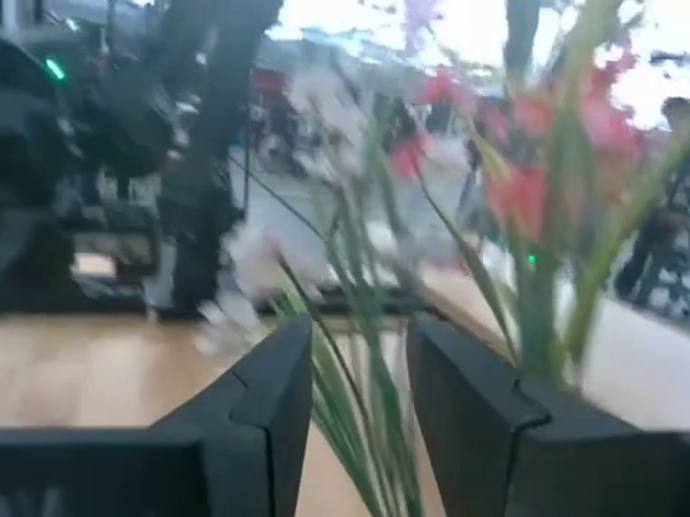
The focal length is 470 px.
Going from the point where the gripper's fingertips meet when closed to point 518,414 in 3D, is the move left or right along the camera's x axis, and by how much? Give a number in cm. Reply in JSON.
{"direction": "right", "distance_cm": 1.8}

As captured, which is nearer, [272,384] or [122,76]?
[272,384]

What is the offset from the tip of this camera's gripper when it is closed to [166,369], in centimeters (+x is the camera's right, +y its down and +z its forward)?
(-17.9, 9.1, 33.4)

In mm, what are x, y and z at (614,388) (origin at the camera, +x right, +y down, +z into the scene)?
(153, 74, 272)

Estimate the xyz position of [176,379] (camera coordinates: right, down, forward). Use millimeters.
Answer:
(-161, 115, 433)

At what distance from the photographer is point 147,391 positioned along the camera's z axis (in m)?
0.409

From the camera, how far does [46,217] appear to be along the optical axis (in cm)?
27.0

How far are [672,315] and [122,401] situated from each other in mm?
4011

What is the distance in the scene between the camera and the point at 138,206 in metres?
0.303

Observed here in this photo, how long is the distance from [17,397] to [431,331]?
0.408 metres

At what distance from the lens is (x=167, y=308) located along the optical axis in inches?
20.73

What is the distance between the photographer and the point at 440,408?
85 mm

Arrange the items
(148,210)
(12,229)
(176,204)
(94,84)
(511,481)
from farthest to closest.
1. (176,204)
2. (94,84)
3. (148,210)
4. (12,229)
5. (511,481)

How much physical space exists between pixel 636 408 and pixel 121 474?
0.945ft

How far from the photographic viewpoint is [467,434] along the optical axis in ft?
0.247

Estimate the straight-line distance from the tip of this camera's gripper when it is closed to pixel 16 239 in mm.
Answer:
246

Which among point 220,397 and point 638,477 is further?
point 220,397

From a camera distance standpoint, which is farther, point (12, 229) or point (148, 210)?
point (148, 210)

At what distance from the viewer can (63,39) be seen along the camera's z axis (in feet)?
1.035

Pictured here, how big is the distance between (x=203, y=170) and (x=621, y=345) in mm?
422

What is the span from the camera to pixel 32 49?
0.964ft

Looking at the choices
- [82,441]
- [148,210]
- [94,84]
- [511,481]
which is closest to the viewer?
[82,441]

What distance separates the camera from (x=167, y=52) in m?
0.416

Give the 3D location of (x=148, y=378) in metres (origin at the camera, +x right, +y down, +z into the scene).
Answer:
(-0.184, 0.112, 0.427)

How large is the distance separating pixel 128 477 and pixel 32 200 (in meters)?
0.307

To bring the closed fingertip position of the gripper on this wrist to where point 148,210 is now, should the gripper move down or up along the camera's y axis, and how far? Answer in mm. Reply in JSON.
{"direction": "up", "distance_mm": 50}

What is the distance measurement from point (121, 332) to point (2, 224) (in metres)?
0.250
